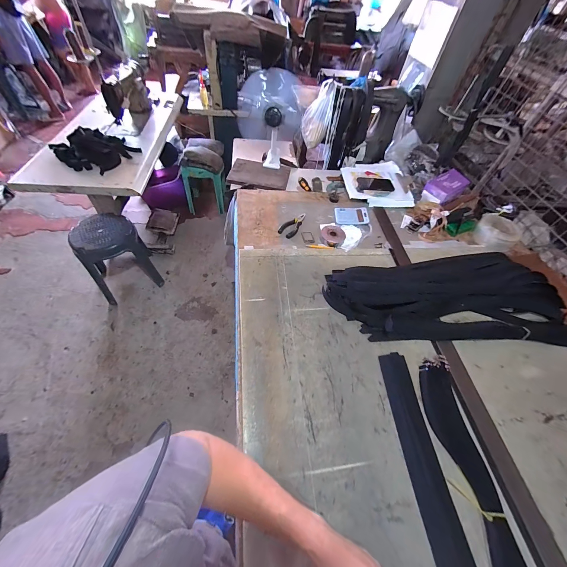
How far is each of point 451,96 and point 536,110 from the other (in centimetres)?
49.1

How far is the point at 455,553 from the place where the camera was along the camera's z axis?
18.45 inches

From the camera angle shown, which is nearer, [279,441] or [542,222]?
[279,441]

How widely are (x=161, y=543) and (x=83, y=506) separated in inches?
2.44

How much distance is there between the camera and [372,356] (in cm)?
68.7

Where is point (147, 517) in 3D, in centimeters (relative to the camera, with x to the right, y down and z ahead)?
(-10.5, 18.1, 19.0)

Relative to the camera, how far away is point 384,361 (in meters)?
0.682

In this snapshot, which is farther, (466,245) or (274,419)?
(466,245)

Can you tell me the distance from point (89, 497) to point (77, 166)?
144.2cm

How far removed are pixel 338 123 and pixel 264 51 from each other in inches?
34.31

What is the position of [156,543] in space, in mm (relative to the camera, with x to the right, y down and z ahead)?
(-92, 187, 177)

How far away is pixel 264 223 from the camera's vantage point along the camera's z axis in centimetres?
97.9

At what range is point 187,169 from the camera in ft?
6.191

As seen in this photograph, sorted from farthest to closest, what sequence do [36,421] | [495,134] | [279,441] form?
[36,421] > [495,134] > [279,441]

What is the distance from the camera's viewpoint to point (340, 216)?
3.389ft

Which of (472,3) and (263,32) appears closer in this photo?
(472,3)

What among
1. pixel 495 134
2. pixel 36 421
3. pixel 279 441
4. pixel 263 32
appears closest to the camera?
pixel 279 441

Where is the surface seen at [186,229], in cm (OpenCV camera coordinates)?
(-76.6, -42.9, 195.3)

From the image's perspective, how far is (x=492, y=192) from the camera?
131.2 centimetres

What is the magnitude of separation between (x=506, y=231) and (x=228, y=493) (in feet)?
4.129

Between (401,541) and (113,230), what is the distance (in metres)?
1.746

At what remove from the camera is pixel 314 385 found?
62.6 cm

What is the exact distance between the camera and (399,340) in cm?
71.2
